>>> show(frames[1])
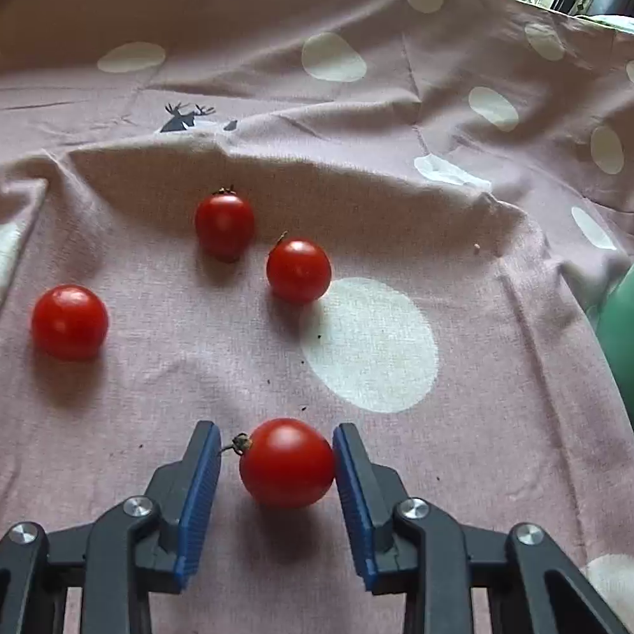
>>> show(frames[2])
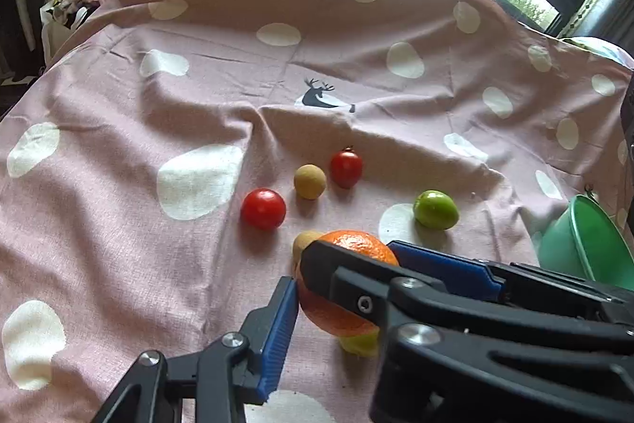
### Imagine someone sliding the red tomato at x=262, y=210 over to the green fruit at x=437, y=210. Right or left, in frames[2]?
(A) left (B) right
B

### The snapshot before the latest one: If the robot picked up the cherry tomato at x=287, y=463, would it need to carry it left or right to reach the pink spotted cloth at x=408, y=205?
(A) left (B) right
B

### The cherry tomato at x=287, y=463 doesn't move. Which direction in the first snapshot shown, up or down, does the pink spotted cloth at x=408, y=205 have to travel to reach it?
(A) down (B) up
A

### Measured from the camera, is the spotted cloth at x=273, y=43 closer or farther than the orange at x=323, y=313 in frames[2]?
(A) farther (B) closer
A

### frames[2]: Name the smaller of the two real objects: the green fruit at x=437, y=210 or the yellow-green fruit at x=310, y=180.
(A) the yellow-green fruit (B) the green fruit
A

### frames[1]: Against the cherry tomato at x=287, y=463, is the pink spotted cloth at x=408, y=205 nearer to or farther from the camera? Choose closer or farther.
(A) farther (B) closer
A

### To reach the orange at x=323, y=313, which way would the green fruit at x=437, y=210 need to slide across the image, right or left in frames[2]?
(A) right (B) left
B

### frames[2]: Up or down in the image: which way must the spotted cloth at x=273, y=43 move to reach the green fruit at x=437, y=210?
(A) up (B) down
B

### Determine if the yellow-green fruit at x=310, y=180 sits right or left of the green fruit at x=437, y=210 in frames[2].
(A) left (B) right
A

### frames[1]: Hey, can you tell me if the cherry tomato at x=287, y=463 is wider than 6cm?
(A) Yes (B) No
B

